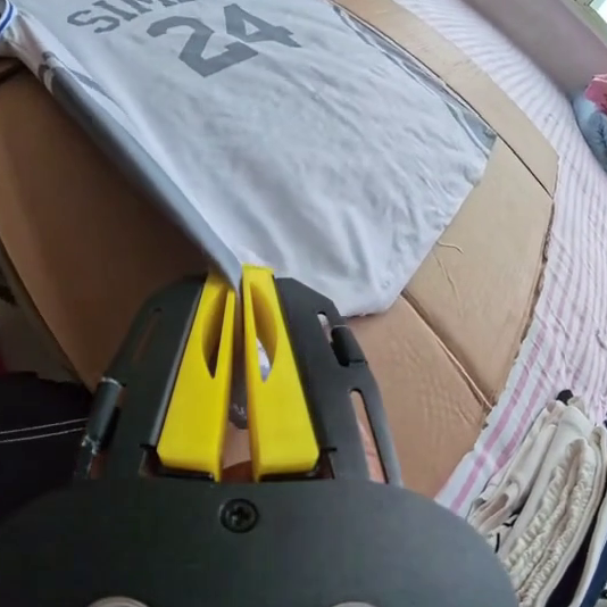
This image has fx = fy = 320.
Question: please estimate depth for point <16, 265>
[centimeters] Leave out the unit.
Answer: 22

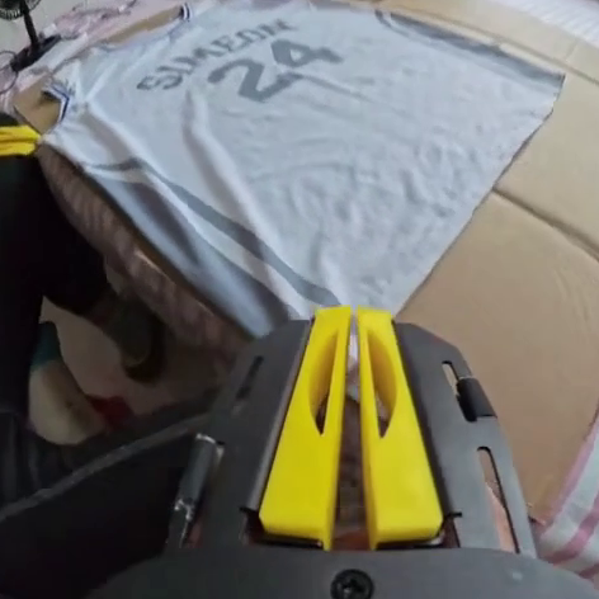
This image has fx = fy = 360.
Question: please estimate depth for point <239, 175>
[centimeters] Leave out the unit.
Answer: 44

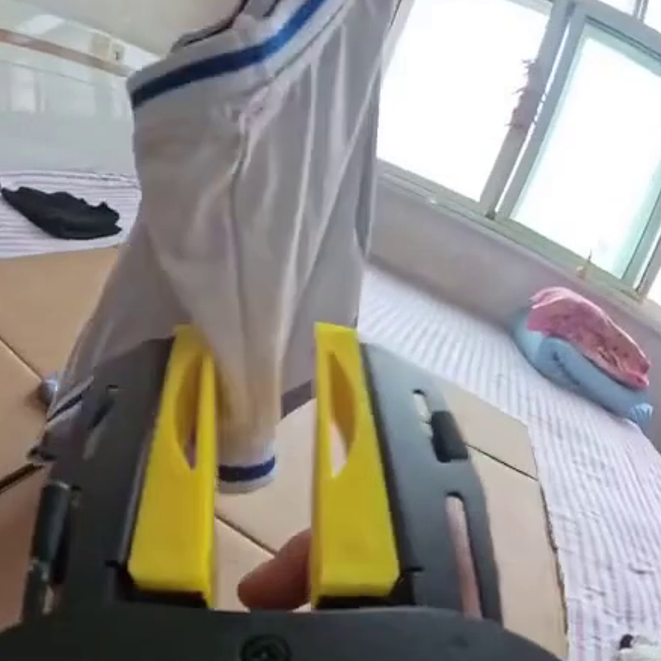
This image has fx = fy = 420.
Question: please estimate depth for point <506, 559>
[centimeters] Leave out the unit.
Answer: 64

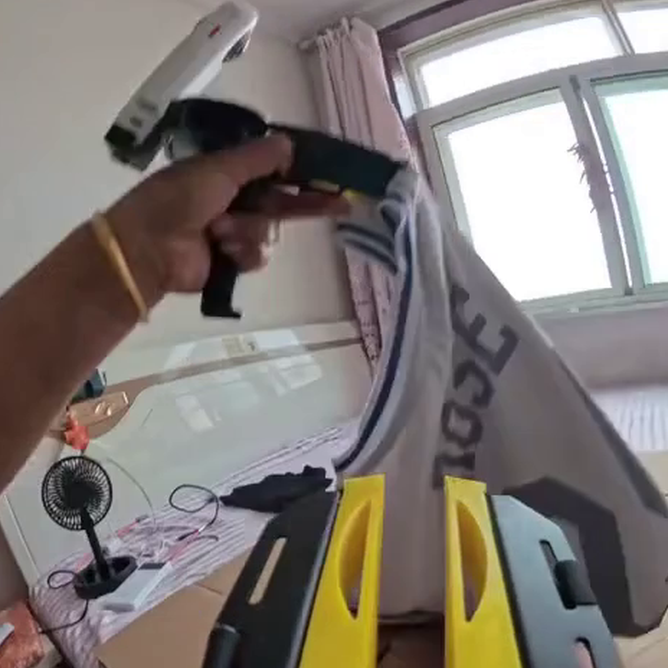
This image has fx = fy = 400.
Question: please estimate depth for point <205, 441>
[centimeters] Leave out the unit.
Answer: 172

